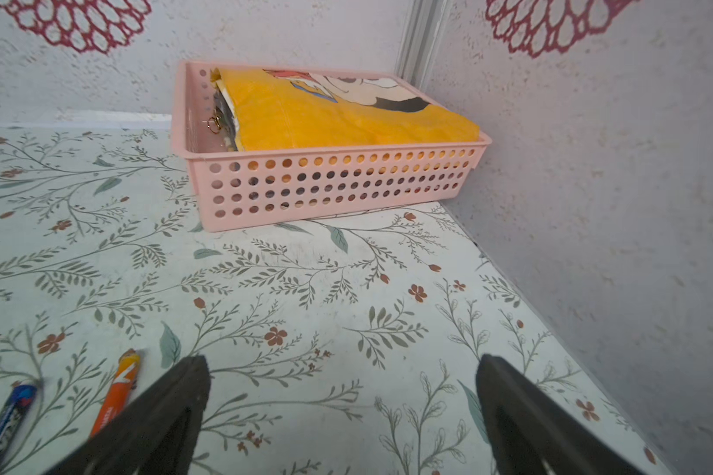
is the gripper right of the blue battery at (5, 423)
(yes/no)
Yes.
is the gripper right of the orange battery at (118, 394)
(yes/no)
Yes.
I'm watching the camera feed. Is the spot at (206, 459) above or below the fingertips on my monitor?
Below.
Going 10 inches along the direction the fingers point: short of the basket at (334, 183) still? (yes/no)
No.
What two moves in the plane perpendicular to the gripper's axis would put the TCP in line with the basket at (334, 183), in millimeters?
10 millimeters left and 22 millimeters down.
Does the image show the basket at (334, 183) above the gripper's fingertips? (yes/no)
Yes.
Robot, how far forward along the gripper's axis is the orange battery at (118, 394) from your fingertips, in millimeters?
39 millimeters.
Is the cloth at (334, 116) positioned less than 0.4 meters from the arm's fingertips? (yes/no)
Yes.
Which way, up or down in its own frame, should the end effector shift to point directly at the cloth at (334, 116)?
Up.
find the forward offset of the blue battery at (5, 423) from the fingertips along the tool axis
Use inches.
0.9 inches.
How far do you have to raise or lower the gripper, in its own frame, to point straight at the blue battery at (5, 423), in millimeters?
67 millimeters down.
